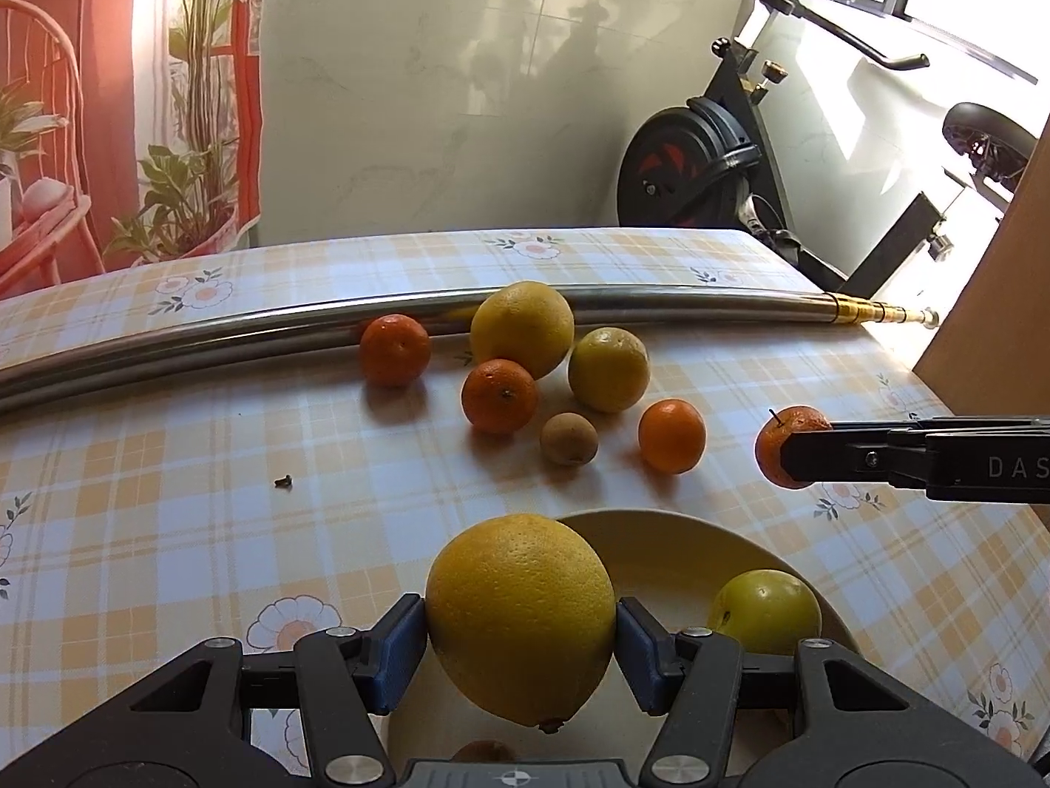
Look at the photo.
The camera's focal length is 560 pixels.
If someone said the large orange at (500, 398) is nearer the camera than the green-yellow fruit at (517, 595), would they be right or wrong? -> Wrong
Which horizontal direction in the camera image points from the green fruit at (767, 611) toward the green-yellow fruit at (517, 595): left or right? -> Left
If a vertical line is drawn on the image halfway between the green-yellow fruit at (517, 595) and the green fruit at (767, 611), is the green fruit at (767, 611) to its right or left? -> Right
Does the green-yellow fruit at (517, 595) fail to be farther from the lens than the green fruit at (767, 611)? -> Yes
